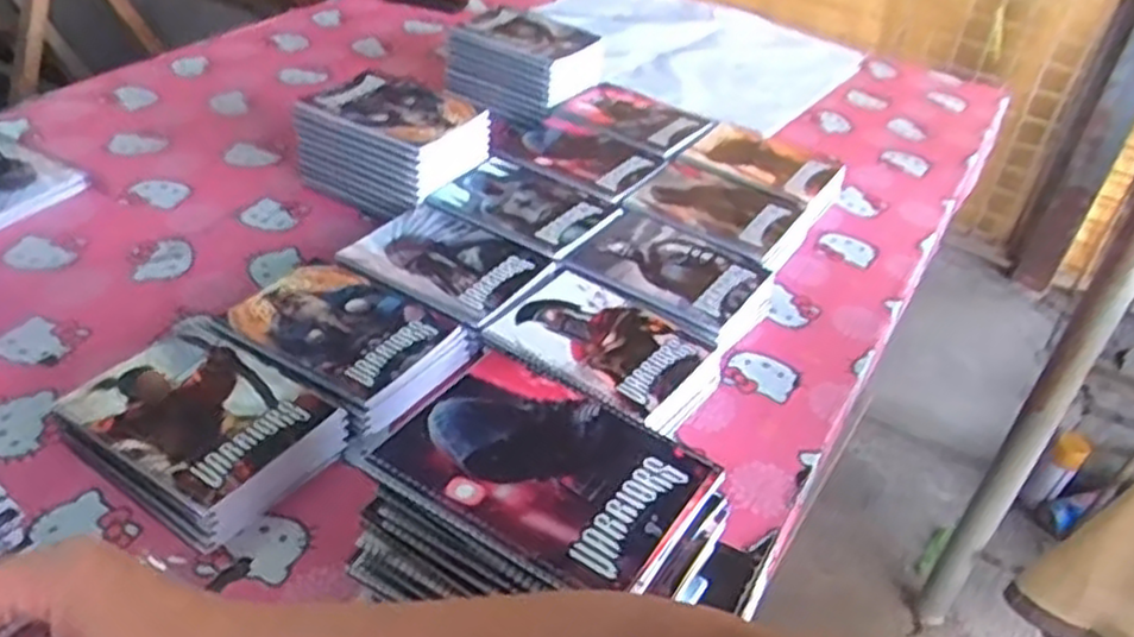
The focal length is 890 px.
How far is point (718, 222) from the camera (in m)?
1.175
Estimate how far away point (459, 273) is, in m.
1.013
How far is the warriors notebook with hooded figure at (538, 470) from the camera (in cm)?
62.3
